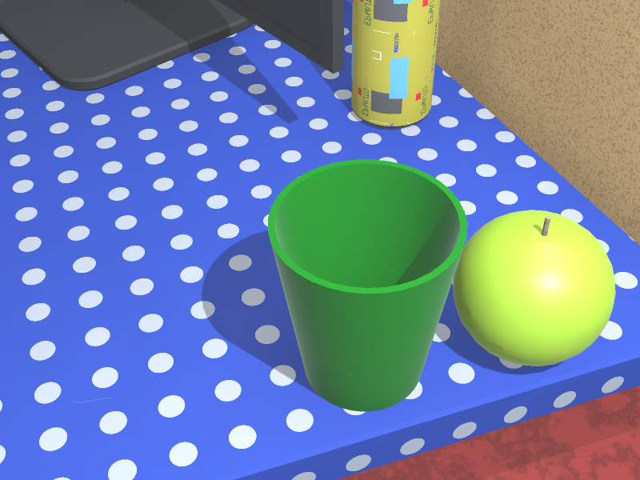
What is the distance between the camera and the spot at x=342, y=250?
Judging by eye, the spot at x=342, y=250 is 396 millimeters from the camera.
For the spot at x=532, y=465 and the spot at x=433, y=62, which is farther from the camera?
Depth comparison of the spot at x=532, y=465 and the spot at x=433, y=62: the farther is the spot at x=532, y=465.
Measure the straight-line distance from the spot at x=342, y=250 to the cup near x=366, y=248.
The spot at x=342, y=250 and the cup near x=366, y=248 sit about 11 millimeters from each other.
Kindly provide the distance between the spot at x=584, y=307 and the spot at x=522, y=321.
A straight line from the spot at x=584, y=307 to the spot at x=522, y=321 would be 27 millimeters long.
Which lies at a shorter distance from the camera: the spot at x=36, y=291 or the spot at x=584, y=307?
In the comparison between the spot at x=36, y=291 and the spot at x=584, y=307, the closer to the camera is the spot at x=584, y=307.
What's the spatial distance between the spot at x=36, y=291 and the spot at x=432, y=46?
Between the spot at x=36, y=291 and the spot at x=432, y=46, the distance is 272 millimeters.
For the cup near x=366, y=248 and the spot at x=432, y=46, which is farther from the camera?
Of the cup near x=366, y=248 and the spot at x=432, y=46, the one with the larger depth is the spot at x=432, y=46.
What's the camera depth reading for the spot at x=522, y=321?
The spot at x=522, y=321 lies at roughly 362 millimeters from the camera.
